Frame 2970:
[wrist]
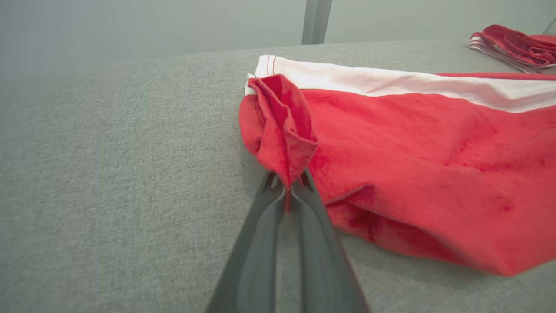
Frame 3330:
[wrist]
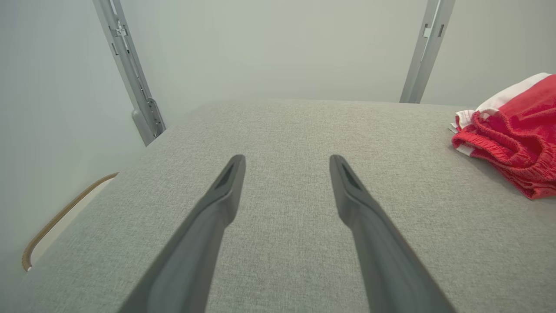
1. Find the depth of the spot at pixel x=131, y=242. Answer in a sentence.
The distance from the camera to the spot at pixel x=131, y=242 comes out to 0.209 meters.
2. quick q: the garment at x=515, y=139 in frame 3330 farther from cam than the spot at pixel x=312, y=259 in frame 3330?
yes
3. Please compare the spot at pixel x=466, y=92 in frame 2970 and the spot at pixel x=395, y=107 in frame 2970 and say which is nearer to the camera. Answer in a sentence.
Of the spot at pixel x=395, y=107 in frame 2970 and the spot at pixel x=466, y=92 in frame 2970, the one nearer the lens is the spot at pixel x=395, y=107 in frame 2970.
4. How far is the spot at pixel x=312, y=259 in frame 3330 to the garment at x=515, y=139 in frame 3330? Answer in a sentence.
The actual distance between the spot at pixel x=312, y=259 in frame 3330 and the garment at x=515, y=139 in frame 3330 is close to 0.277 meters.
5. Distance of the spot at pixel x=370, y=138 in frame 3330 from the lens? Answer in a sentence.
Relative to the camera, the spot at pixel x=370, y=138 in frame 3330 sits at a depth of 0.325 meters.
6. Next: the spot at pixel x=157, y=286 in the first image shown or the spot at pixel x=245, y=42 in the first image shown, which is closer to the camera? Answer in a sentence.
Between the spot at pixel x=157, y=286 in the first image shown and the spot at pixel x=245, y=42 in the first image shown, the one that comes first in depth is the spot at pixel x=157, y=286 in the first image shown.
